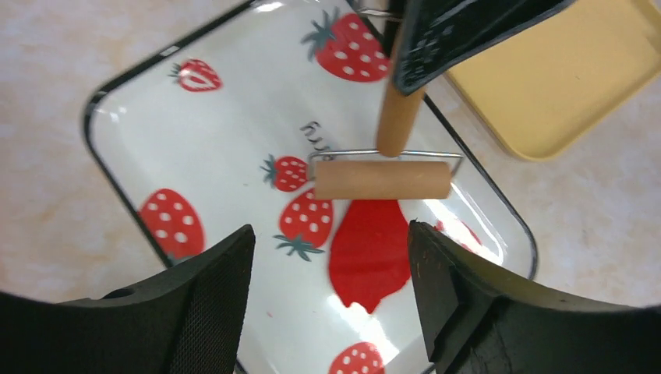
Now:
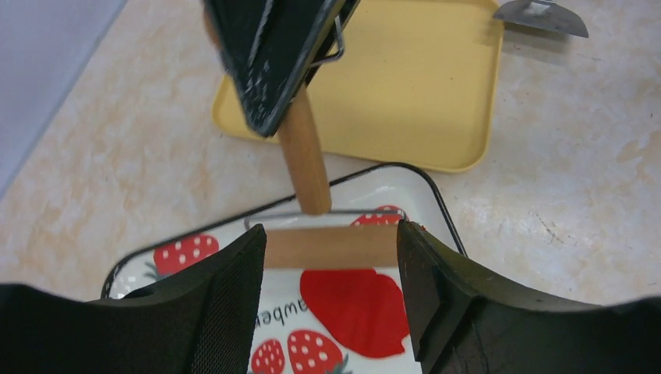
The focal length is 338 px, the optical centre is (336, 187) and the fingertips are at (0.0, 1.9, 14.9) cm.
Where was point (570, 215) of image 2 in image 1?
[608, 231]
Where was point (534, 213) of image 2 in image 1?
[583, 211]
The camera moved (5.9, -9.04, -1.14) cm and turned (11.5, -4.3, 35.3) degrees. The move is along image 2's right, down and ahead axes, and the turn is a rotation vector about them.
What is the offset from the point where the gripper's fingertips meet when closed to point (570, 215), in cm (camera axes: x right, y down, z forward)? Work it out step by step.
Same point in image 1: (608, 231)
Lens distortion: small
Corrected for the turn = (608, 231) rotated by (-11.5, 4.3, -35.3) degrees = (644, 116)
Disparity in y = 116 - 215 = -99 px
Pixels from centre = 116 - 187 = -71 px
Depth = (focal length * move down - pixels from centre * move ahead) / disparity = (338 * (-9.04) - (-71) * (-1.14)) / (-99) = (-3055.52 - 80.94) / (-99) = -3136.46 / (-99) = 31.7 cm
Right of the camera ~ 22.3 cm
Down from the camera ~ 2.7 cm
From the fingertips = (right, down, depth) - fingertips = (22.3, 2.7, 31.7) - (0.0, 1.9, 14.9) = (22.3, 0.8, 16.8) cm
If I closed now, would that point be between the fingertips? no
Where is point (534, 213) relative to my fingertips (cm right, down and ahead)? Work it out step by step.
Same point in image 1: (583, 211)
Lens distortion: small
Corrected for the turn = (583, 211) rotated by (-11.5, 4.3, -35.3) degrees = (606, 115)
Disparity in y = 115 - 213 = -98 px
Pixels from centre = 115 - 187 = -72 px
Depth = (focal length * move down - pixels from centre * move ahead) / disparity = (338 * (-9.04) - (-72) * (-1.14)) / (-98) = (-3055.52 - 82.08) / (-98) = -3137.6 / (-98) = 32.0 cm
Right of the camera ~ 19.0 cm
Down from the camera ~ 2.6 cm
From the fingertips = (right, down, depth) - fingertips = (19.0, 2.6, 32.0) - (0.0, 1.9, 14.9) = (19.0, 0.7, 17.1) cm
If I closed now, would that point be between the fingertips? no
